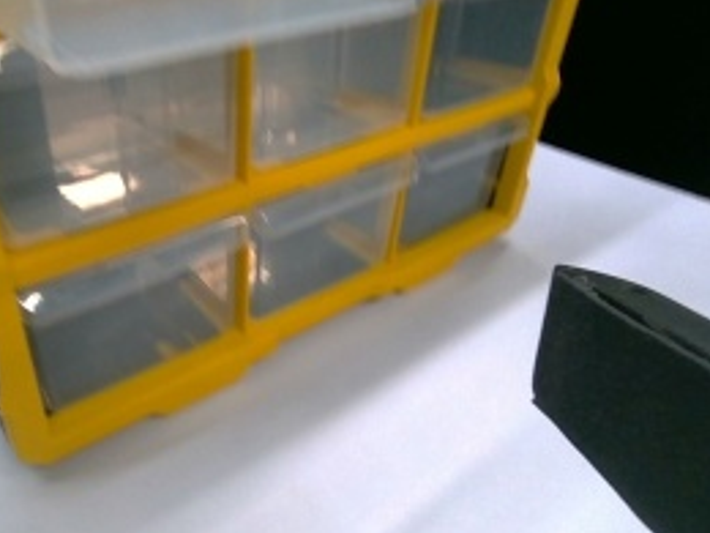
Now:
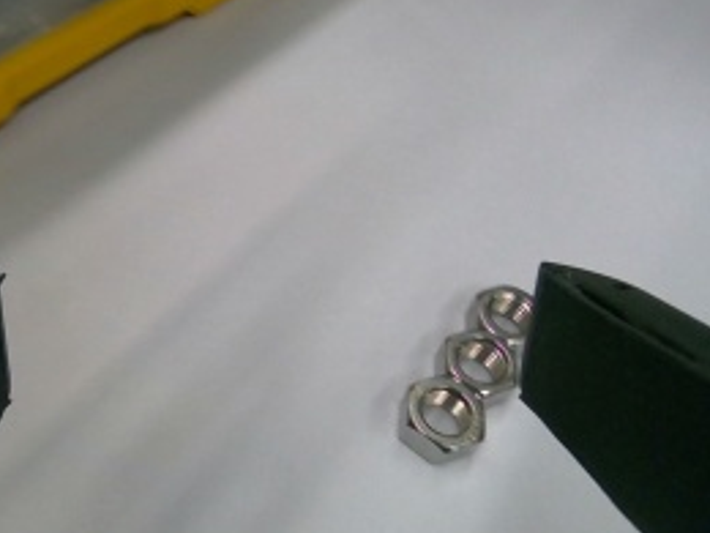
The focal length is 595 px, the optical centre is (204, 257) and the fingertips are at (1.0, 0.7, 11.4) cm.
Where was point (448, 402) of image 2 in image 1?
out of view
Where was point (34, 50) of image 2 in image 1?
[297, 310]
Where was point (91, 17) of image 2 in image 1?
[334, 291]
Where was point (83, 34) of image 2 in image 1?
[328, 302]
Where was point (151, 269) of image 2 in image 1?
[381, 489]
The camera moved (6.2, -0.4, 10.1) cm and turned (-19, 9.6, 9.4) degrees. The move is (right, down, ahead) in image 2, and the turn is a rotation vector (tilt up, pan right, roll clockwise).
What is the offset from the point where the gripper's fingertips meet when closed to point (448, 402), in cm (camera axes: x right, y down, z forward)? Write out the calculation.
Match in image 1: out of view, so can't triangulate
Estimated depth ≈ 17.2 cm
Right of the camera = (x - centre x) · depth / focal length = (448 - 204) · 17.2 / 595 = 7.1 cm
Down from the camera = (y - centre y) · depth / focal length = (402 - 257) · 17.2 / 595 = 4.2 cm
From the fingertips = (right, down, depth) - fingertips = (7.1, 4.2, 17.2) - (1.0, 0.7, 11.4) = (6.1, 3.5, 5.8) cm
Between the fingers? no
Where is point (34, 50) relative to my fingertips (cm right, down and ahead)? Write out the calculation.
Match in image 1: (297, 310)
Lens distortion: small
With the camera's turn undone = (297, 310) rotated by (19, -9.6, -9.4) degrees = (188, 103)
Shift in x = 188 - 34 = 154 px
Pixels from centre = 188 - 204 = -16 px
Depth = (focal length · move right - pixels from centre · move ahead) / shift = (595 · 6.2 - (-16) · 10.1) / 154 = (3689 - (-161.6)) / 154 = 3850.6 / 154 = 25.0 cm
Right of the camera = (x - centre x) · depth / focal length = (34 - 204) · 25.0 / 595 = -7.1 cm
Down from the camera = (y - centre y) · depth / focal length = (50 - 257) · 25.0 / 595 = -8.7 cm
From the fingertips = (right, down, depth) - fingertips = (-7.1, -8.7, 25.0) - (1.0, 0.7, 11.4) = (-8.1, -9.4, 13.6) cm
Between the fingers? no
